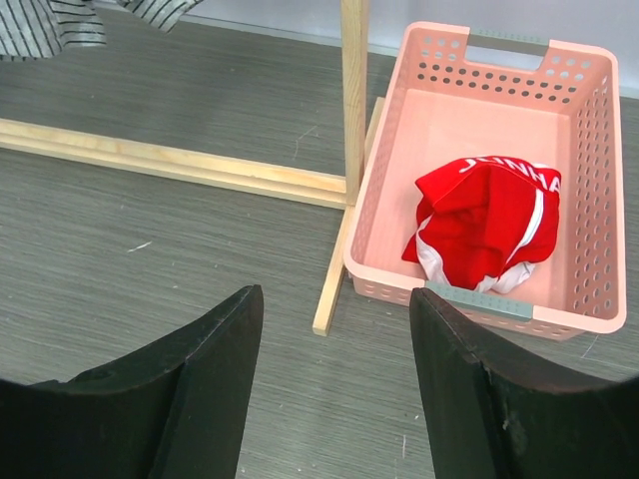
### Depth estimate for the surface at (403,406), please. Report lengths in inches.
14.0

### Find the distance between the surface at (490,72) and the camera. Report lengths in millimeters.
462

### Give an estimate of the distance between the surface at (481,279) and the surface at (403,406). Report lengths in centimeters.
12.5

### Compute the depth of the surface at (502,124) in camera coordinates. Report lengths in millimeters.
478

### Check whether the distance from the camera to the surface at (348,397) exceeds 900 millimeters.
No.

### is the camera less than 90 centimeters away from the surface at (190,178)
Yes.

